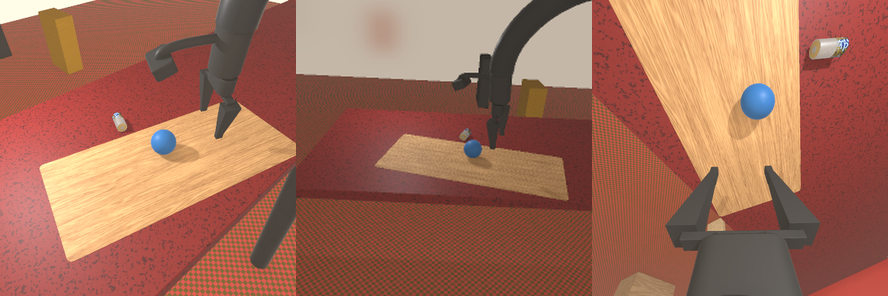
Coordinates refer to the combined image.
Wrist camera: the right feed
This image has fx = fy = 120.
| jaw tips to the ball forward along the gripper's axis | 41 millimeters |
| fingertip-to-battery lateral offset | Right 137 millimeters |
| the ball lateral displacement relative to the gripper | Right 24 millimeters |
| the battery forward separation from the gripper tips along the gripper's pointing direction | 91 millimeters |
